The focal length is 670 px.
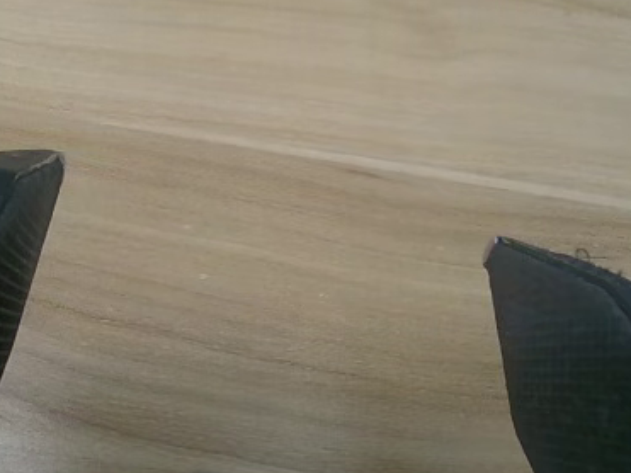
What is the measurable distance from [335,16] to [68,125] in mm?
93

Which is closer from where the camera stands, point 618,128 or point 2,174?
point 2,174

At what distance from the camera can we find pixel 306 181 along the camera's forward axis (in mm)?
190

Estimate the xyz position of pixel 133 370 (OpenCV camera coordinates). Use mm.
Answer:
(-46, 33, 166)

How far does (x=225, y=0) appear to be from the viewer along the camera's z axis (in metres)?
0.22

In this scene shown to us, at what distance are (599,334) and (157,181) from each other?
136 millimetres

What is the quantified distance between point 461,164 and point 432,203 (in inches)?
0.61

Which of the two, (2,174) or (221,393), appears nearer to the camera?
(2,174)

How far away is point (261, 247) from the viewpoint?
0.595 feet

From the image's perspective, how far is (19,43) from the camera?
20.6 centimetres

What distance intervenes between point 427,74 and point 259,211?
7.0 centimetres

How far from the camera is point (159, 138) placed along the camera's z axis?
0.641 feet

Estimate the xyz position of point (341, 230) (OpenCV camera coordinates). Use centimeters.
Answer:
(0.7, -0.2, 18.4)

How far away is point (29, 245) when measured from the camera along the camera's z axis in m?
0.08

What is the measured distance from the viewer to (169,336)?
170 millimetres

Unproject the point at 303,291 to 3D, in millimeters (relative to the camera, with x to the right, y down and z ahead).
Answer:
(-3, 14, 176)

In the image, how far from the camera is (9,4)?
8.32 inches

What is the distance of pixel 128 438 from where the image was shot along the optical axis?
160mm

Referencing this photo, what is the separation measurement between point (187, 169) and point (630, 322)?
137 mm
